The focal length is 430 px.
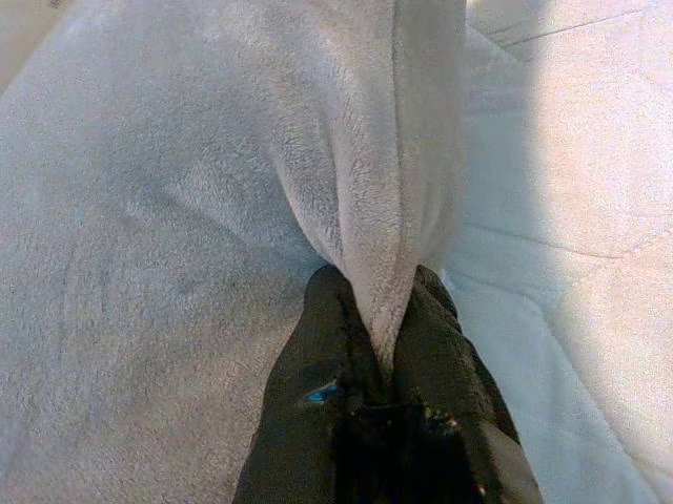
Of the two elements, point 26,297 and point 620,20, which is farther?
point 620,20

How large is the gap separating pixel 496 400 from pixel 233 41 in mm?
93

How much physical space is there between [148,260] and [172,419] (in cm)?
3.8

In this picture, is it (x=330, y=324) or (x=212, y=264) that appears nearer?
(x=330, y=324)

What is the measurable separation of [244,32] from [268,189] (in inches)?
1.46

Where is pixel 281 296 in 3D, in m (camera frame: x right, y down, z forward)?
(-0.013, 0.011, 0.097)

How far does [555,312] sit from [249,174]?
0.126 meters

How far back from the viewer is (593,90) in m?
0.191

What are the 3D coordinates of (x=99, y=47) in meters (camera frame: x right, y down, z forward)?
(-0.069, -0.058, 0.122)

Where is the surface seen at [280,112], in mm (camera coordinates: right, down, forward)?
(-12, -29, 91)

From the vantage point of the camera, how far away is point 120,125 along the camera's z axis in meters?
0.108

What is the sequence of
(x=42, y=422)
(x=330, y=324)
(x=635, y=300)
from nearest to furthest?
(x=330, y=324), (x=42, y=422), (x=635, y=300)

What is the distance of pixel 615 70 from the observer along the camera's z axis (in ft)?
0.622

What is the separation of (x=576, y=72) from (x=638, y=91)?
0.029 metres

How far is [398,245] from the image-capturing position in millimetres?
74

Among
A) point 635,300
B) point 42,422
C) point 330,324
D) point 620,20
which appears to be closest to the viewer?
point 330,324

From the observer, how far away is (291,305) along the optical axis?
9.6 cm

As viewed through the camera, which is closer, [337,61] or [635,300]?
[337,61]

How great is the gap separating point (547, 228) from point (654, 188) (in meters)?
0.040

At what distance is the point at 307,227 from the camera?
8.8cm

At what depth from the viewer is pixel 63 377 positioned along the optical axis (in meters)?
0.095

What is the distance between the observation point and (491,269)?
18.1cm

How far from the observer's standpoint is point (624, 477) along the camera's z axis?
130 millimetres
